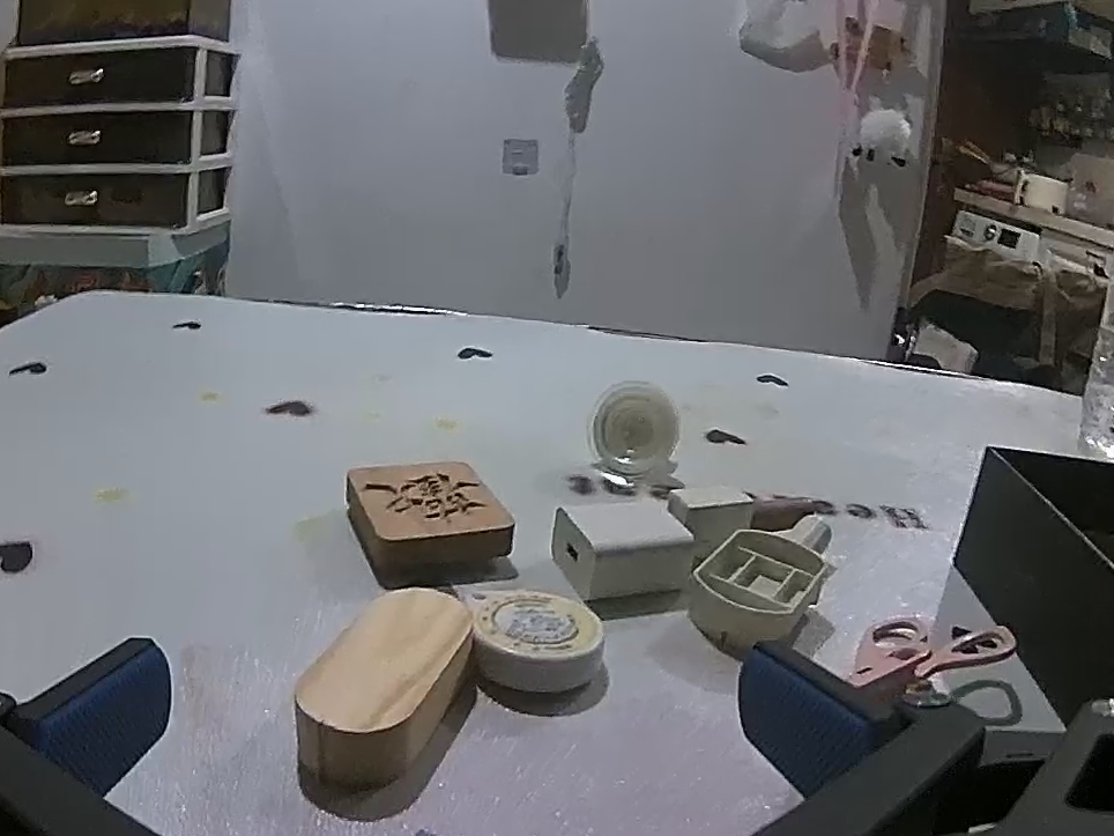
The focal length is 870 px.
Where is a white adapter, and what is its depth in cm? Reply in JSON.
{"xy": [618, 550], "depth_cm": 36.1}
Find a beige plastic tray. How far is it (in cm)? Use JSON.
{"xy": [756, 598], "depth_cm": 34.7}
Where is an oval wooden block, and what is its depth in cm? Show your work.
Location: (379, 683)
Edge pixels: (324, 651), (439, 723)
Apparent size = sqrt((439 - 324)^2 + (723 - 651)^2) = 136 px
Physical size: about 4.5 cm
Distance = focal length * physical size / apparent size = 870 * 4.5 / 136 = 28.8 cm
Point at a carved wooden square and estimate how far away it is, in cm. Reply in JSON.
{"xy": [430, 515], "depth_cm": 39.1}
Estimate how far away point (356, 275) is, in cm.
139.7
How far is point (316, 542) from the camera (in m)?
0.399
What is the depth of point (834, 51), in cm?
116.5
